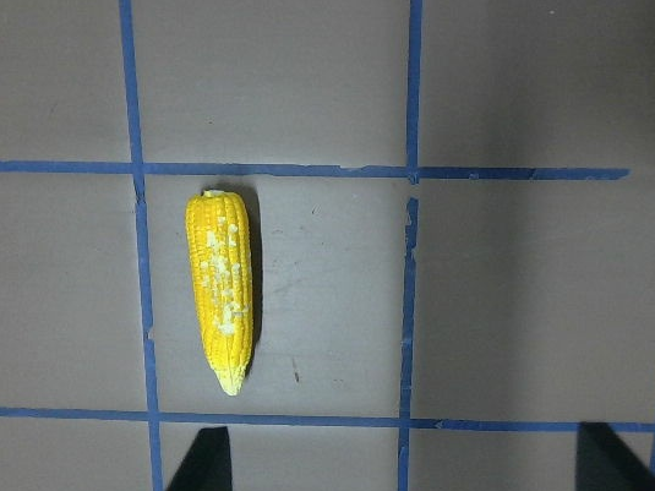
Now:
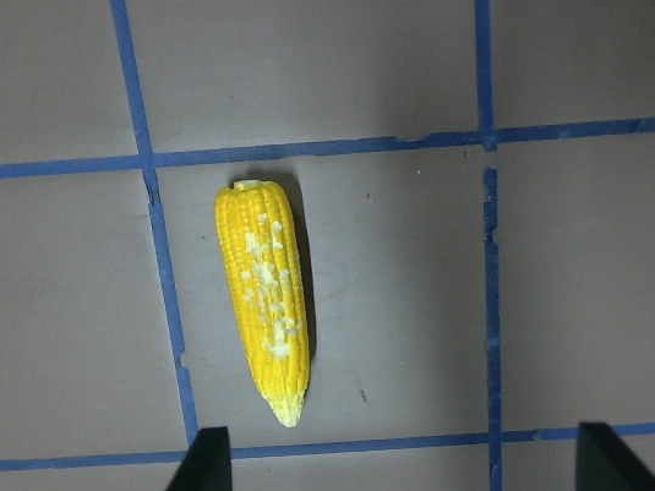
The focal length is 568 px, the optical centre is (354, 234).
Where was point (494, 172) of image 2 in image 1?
[415, 201]
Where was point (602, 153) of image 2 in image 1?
[503, 194]
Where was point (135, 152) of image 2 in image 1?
[129, 160]
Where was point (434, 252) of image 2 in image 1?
[363, 262]
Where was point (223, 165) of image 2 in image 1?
[198, 177]
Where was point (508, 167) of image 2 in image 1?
[427, 198]
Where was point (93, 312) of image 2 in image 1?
[80, 287]
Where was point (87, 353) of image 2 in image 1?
[72, 320]
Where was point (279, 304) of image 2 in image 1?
[229, 290]
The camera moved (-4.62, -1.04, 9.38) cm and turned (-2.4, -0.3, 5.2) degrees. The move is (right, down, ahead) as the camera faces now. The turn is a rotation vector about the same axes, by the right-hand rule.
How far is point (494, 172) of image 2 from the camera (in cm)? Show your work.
In image 1: (415, 201)
Lens distortion: small
With the camera's turn undone = (415, 201) rotated by (2.4, 0.3, -5.2) degrees = (414, 172)
Disparity in x = 414 − 494 = -80 px
Pixels from centre = 414 − 354 = 60 px
Depth = (focal length × move right − pixels from centre × move ahead) / disparity = (568 × (-4.62) − 60 × 9.38) / (-80) = (-2624.16 − 562.8) / (-80) = -3186.96 / (-80) = 39.8 cm
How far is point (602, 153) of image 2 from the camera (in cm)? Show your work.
In image 1: (503, 194)
Lens distortion: small
With the camera's turn undone = (503, 194) rotated by (2.4, 0.3, -5.2) degrees = (501, 156)
Disparity in x = 501 − 602 = -101 px
Pixels from centre = 501 − 354 = 147 px
Depth = (focal length × move right − pixels from centre × move ahead) / disparity = (568 × (-4.62) − 147 × 9.38) / (-101) = (-2624.16 − 1378.86) / (-101) = -4003.02 / (-101) = 39.6 cm
